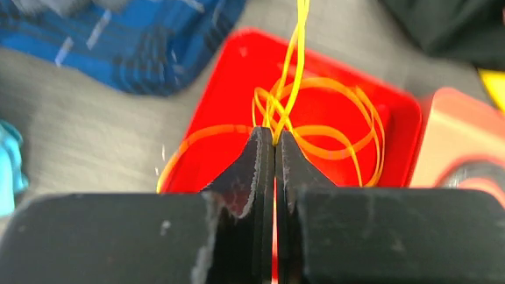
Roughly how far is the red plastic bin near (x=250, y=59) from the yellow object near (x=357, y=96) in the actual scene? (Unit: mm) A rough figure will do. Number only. 115
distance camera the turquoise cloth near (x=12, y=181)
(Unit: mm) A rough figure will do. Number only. 279
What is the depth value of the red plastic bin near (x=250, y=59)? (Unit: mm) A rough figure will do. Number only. 344
